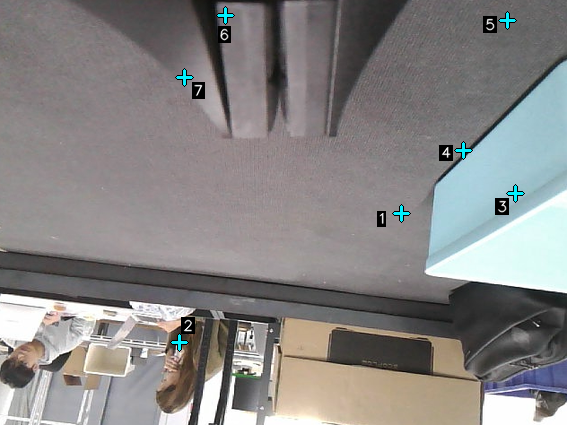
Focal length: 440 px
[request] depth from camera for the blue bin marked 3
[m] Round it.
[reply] 0.34 m
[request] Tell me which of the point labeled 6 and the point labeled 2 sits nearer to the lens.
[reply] the point labeled 6
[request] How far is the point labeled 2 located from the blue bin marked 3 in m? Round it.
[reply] 2.36 m
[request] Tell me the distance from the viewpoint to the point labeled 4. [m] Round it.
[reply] 0.44 m
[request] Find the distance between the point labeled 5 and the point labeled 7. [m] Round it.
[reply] 0.28 m
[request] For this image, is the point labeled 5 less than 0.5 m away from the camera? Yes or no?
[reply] yes
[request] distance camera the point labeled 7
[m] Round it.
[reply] 0.09 m
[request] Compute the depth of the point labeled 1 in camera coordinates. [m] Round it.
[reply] 0.60 m
